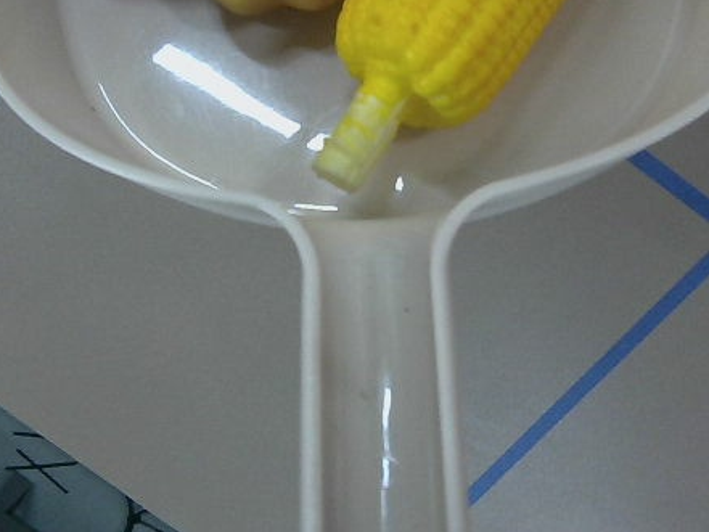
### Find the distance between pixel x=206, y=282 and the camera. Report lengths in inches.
18.3 inches.

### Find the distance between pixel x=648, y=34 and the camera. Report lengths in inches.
8.2 inches.

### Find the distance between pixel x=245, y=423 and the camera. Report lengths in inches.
19.5 inches.

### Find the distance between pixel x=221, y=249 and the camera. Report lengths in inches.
17.9 inches.

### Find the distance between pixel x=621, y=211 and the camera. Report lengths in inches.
16.1 inches.

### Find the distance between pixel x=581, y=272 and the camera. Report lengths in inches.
16.7 inches.

